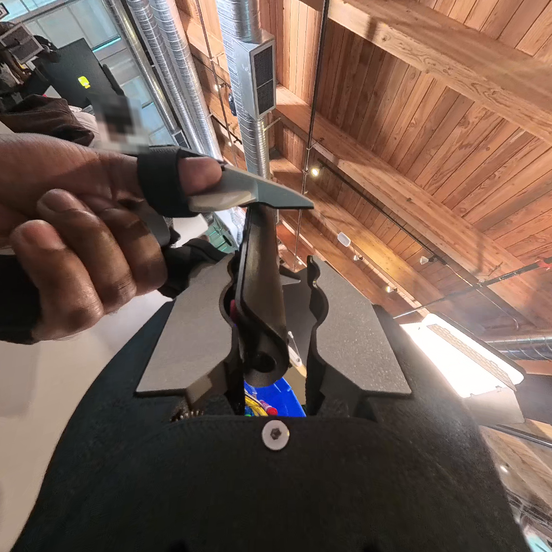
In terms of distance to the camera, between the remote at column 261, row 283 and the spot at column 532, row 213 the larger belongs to the spot at column 532, row 213.
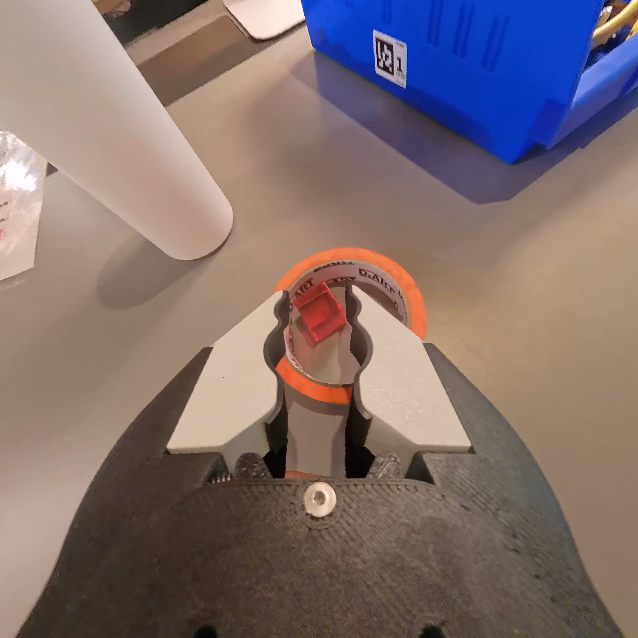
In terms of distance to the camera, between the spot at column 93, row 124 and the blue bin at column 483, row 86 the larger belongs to the blue bin at column 483, row 86.
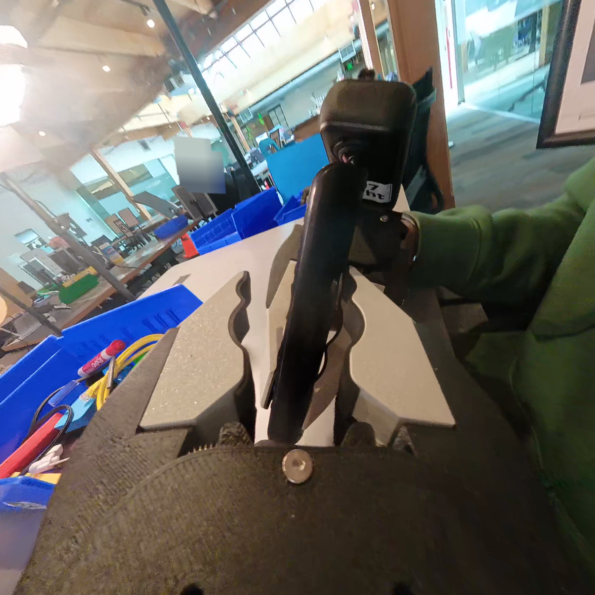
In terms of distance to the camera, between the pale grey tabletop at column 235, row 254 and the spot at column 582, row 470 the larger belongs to the pale grey tabletop at column 235, row 254.
